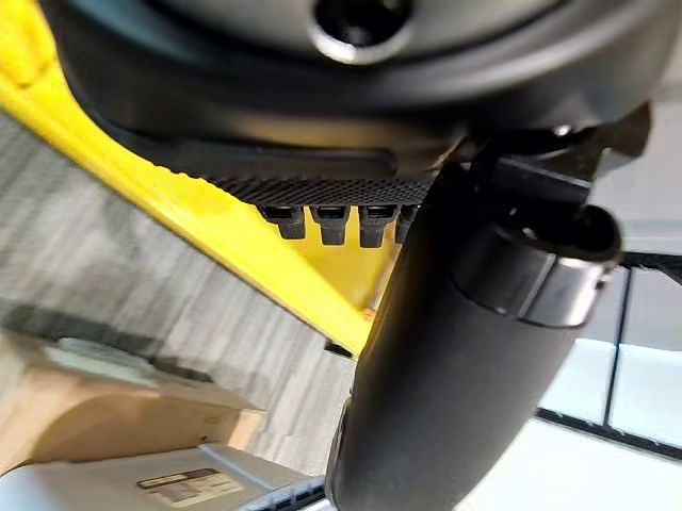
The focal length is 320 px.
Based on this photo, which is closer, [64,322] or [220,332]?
[64,322]

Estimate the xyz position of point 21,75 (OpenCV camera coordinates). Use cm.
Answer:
(-33.0, -18.9, 31.3)

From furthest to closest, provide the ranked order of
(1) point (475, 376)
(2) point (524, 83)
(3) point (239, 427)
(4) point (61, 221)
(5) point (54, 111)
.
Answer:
1. (3) point (239, 427)
2. (4) point (61, 221)
3. (5) point (54, 111)
4. (1) point (475, 376)
5. (2) point (524, 83)

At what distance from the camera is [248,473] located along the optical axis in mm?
486

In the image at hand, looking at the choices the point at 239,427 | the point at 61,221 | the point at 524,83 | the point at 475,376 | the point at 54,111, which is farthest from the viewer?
the point at 239,427

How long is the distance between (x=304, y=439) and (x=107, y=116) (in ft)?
3.847

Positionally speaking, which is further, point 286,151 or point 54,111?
point 54,111

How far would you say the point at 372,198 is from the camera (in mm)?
91

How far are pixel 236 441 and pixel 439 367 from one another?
0.686 meters

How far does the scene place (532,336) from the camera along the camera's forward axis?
64 millimetres

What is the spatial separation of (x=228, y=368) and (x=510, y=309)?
33.21 inches

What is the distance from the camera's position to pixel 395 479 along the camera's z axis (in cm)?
9.1

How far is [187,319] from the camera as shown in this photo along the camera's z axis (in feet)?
2.290

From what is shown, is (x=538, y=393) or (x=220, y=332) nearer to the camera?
(x=538, y=393)

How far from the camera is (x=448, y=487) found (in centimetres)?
8.9

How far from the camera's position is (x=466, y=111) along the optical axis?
0.165ft

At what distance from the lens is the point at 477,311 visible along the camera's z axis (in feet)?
0.207

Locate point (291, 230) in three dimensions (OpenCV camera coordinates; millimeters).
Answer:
(-31, -17, 153)

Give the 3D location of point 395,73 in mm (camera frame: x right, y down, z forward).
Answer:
(5, -28, 47)

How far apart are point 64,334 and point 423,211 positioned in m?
0.686

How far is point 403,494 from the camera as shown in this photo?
0.093 m

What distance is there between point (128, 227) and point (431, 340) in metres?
0.675

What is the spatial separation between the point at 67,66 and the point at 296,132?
0.036 m
